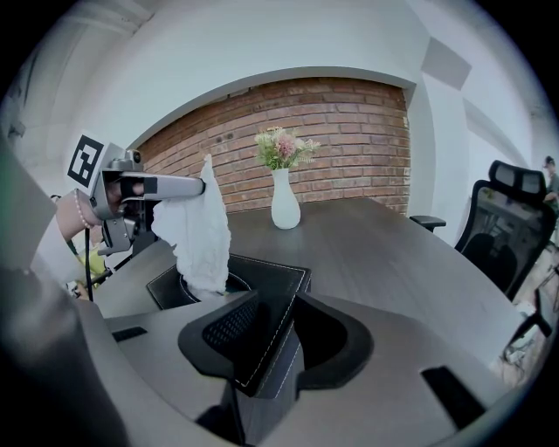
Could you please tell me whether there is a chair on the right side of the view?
Yes, there is a black chair with a headrest on the right.
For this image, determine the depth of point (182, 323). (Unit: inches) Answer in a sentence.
Along the camera's viewing axis, point (182, 323) is 2.0 inches out.
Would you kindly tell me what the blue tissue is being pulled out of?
The tissue is actually white rather than blue, and it is being pulled from a black box with light stitching.
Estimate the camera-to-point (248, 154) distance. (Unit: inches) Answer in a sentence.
From where the picture was taken, point (248, 154) is about 26.1 inches away.
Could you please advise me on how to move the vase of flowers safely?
Please grip the body of the vase gently but securely and keep it upright, so that it doesn't tip or drop its flowers.
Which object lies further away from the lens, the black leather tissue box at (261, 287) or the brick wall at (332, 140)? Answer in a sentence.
Between the black leather tissue box at (261, 287) and the brick wall at (332, 140), the more distant from the lens is the brick wall.
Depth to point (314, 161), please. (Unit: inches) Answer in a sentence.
The range from the camera to point (314, 161) is 25.6 inches.
